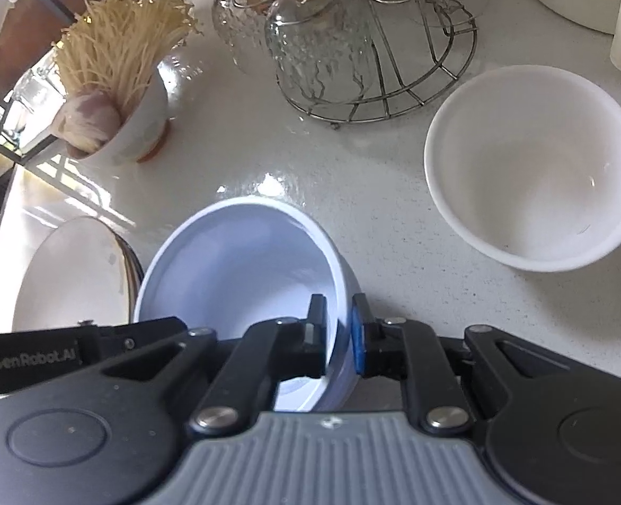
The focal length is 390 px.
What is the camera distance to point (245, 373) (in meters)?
0.074

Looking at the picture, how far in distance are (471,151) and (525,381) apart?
178 millimetres

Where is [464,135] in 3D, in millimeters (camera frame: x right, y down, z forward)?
(87, -65, 203)

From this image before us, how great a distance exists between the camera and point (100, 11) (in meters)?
0.273

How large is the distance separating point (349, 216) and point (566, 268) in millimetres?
138

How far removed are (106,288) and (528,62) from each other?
1.230 feet

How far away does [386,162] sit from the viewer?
0.250 metres

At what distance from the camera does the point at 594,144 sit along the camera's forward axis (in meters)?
0.172

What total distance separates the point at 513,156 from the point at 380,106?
10.1cm

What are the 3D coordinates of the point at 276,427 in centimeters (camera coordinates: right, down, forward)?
(-0.5, 2.7, 5.7)

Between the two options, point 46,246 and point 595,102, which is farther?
point 46,246

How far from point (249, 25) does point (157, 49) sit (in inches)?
3.67

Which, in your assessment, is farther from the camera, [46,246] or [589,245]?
[46,246]

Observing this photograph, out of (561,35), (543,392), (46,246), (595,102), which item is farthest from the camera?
(46,246)

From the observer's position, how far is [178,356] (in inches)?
3.18

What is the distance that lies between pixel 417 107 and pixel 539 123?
0.085 metres

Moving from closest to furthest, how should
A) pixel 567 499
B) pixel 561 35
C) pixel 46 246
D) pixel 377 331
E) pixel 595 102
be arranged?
1. pixel 567 499
2. pixel 377 331
3. pixel 595 102
4. pixel 561 35
5. pixel 46 246

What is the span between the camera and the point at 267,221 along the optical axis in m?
0.168

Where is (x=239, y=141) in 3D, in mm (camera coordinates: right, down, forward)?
(-59, -90, 309)

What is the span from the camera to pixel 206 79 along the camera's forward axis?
0.357 meters

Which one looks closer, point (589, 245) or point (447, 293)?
point (589, 245)

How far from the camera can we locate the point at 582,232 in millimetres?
185

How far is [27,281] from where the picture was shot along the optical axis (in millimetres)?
299
